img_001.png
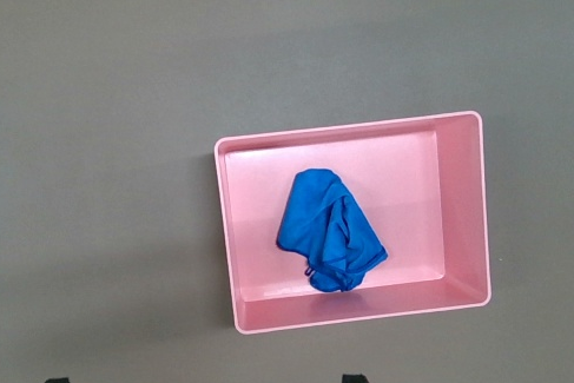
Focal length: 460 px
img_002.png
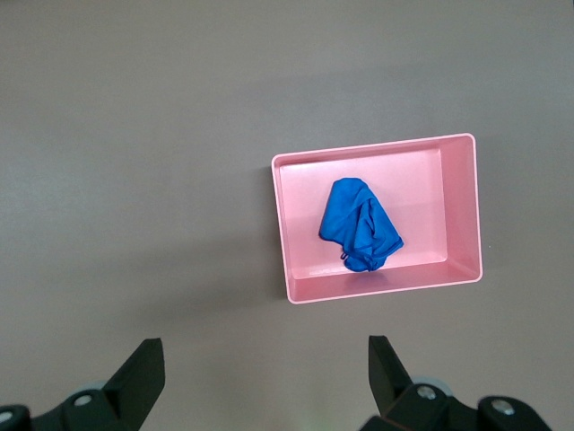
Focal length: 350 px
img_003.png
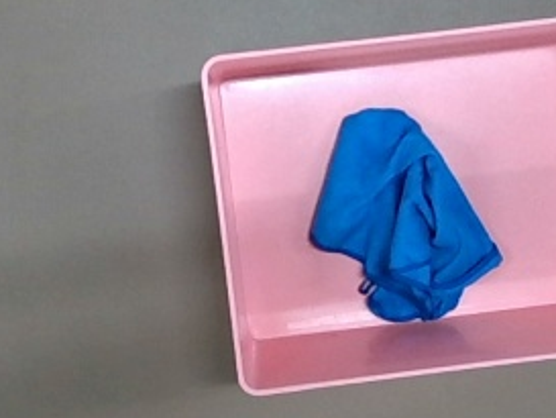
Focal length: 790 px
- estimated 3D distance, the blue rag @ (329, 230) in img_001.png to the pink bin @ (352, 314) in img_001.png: 11 cm
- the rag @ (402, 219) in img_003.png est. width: 10 cm
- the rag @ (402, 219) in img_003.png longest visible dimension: 16 cm
